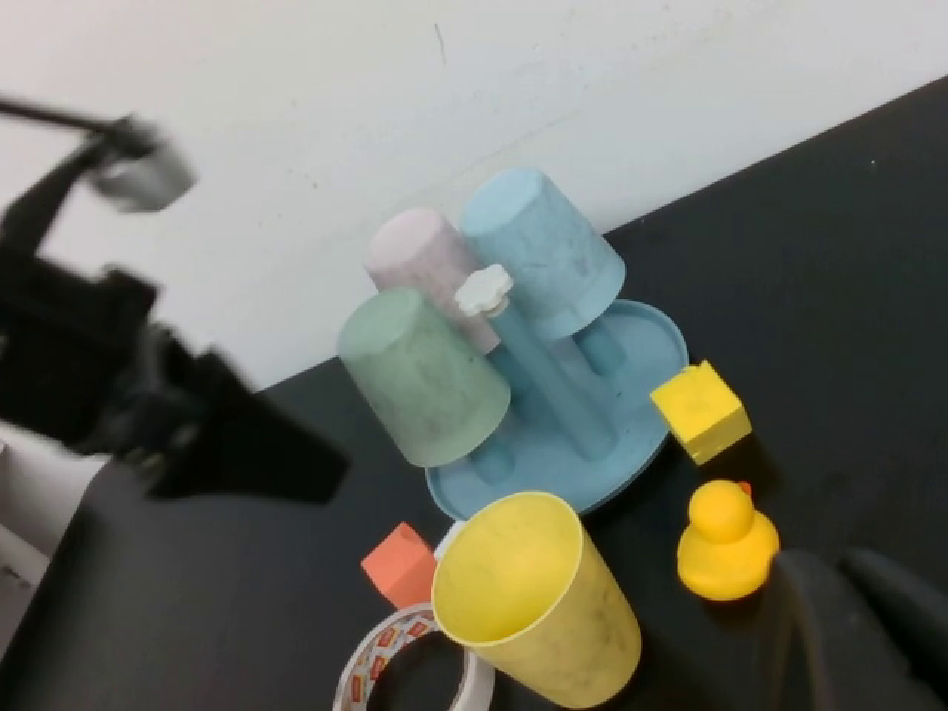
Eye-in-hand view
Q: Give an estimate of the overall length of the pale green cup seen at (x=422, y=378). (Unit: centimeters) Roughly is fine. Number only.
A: 9
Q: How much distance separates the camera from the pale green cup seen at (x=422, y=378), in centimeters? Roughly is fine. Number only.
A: 40
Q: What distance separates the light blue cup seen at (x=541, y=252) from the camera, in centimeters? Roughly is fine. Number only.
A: 43
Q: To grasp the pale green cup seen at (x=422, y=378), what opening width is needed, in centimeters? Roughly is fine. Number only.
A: 5
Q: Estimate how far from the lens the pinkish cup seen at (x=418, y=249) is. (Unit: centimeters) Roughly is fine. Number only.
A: 43
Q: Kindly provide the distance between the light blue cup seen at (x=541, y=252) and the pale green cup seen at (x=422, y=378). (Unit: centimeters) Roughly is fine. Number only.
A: 9
